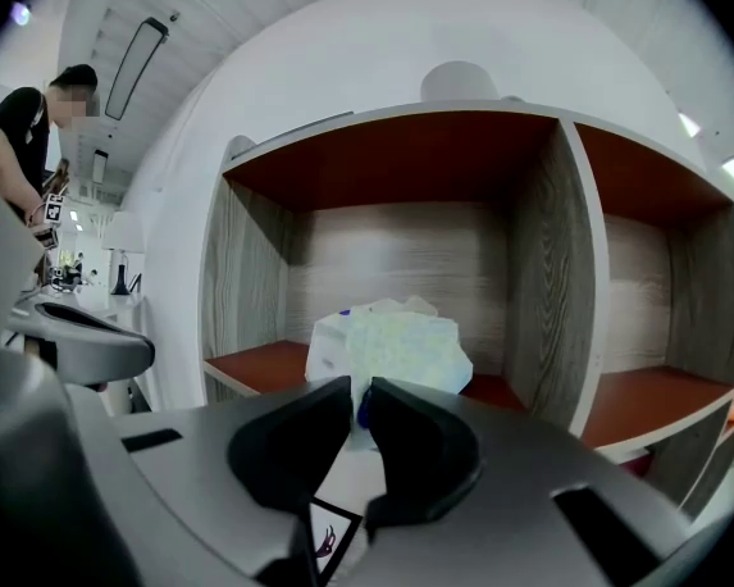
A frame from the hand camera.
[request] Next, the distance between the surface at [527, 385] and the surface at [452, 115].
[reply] Straight line: 8.3 inches.
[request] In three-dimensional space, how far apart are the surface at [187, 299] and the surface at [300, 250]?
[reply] Just about 16.1 inches.
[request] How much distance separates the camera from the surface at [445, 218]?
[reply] About 8.4 inches from the camera.
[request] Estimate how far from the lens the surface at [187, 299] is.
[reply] 16.1 inches or so.
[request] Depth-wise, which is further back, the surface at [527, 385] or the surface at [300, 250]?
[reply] The farther one is the surface at [300, 250].
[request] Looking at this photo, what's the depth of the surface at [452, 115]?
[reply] The depth is 3.6 inches.
